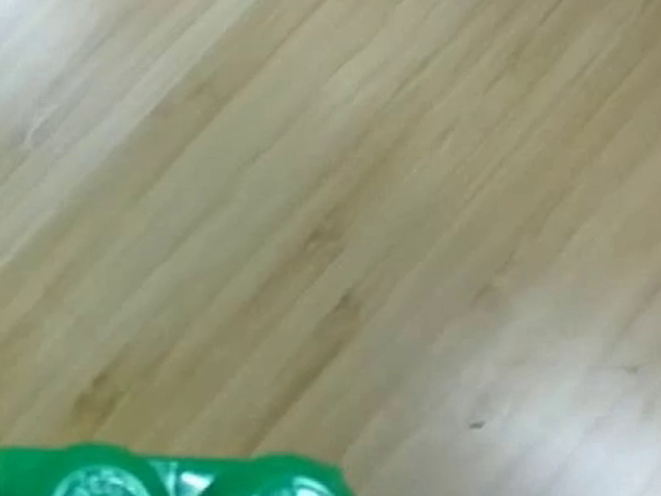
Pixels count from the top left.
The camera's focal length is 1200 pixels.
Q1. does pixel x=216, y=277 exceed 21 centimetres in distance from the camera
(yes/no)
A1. Yes

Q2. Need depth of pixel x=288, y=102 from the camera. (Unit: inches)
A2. Roughly 12.3 inches

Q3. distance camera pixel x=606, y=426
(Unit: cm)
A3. Roughly 29.1 centimetres

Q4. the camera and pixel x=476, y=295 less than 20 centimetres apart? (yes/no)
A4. No

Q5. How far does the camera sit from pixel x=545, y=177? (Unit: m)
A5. Roughly 0.314 metres

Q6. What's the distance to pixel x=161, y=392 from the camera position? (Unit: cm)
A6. Roughly 27.9 centimetres

